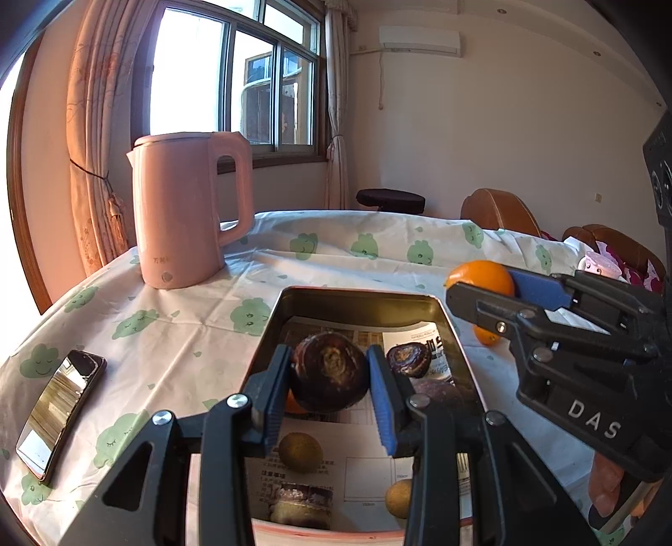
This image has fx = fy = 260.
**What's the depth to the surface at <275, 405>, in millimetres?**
~80 mm.

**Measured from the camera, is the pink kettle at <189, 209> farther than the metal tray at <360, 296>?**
Yes.

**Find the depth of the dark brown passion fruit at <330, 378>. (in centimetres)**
~10.2 cm.

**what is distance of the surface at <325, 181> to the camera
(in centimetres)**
~226.8 cm.

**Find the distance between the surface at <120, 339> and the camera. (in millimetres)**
~216 mm.

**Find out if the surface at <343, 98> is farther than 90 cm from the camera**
Yes.

